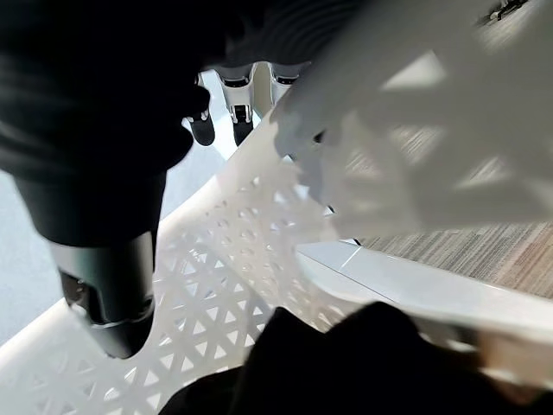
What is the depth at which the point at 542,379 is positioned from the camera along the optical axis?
0.268ft

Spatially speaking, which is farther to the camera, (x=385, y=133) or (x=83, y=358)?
(x=83, y=358)

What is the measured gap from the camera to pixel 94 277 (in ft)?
0.218

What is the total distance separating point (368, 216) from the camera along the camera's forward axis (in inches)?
4.01

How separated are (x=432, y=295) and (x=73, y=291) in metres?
0.130

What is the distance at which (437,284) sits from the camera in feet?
0.403

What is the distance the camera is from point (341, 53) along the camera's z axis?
67mm

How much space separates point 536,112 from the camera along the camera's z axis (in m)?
0.061

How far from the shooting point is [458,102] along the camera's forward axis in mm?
66

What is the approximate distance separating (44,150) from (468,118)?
91 millimetres

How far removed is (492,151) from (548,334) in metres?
0.066

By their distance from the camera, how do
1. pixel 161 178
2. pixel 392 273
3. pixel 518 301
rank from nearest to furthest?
pixel 161 178 < pixel 518 301 < pixel 392 273

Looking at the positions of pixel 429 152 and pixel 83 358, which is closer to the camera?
pixel 429 152

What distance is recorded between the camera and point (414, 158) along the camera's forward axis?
80 mm

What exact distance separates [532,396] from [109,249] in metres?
0.092

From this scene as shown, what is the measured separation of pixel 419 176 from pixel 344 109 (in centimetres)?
3.1

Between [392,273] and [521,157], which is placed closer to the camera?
[521,157]

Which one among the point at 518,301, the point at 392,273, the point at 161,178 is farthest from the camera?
the point at 392,273

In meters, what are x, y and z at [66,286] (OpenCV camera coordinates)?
(-0.051, 0.017, 0.071)

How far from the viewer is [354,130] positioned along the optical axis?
8.0cm

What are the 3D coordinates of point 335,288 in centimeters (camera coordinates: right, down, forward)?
(3.5, 3.3, 13.1)

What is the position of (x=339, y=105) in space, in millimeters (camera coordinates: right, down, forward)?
(21, -32, 77)
